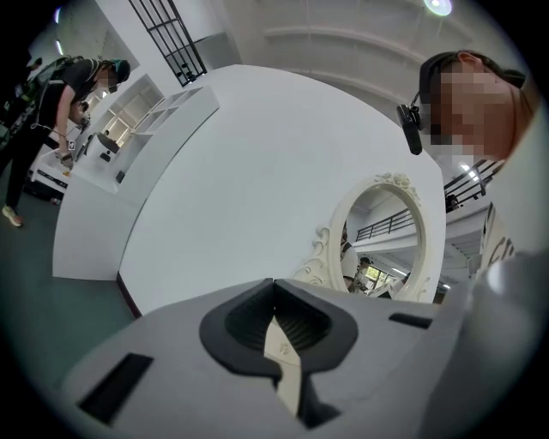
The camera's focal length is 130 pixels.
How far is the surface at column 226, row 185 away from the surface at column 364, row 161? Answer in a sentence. The straight-line distance between the surface at column 226, row 185 and the surface at column 364, row 161 is 78.6 cm.
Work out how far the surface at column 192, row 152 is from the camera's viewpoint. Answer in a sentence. As far as I can tell, the surface at column 192, row 152 is 86.0 cm from the camera.
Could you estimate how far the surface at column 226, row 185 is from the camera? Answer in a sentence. The distance from the camera to the surface at column 226, row 185 is 69.6 cm.
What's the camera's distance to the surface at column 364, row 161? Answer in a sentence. From where the picture was taken, the surface at column 364, row 161 is about 60.1 cm away.
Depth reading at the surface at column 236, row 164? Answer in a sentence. The estimated depth of the surface at column 236, row 164 from the camera is 73.3 cm.
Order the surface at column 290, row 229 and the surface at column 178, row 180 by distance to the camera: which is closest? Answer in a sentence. Comparing the surface at column 290, row 229 with the surface at column 178, row 180, the nearer to the camera is the surface at column 290, row 229.
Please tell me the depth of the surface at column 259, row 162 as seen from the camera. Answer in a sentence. The distance between the lens and the surface at column 259, row 162 is 70.6 cm.
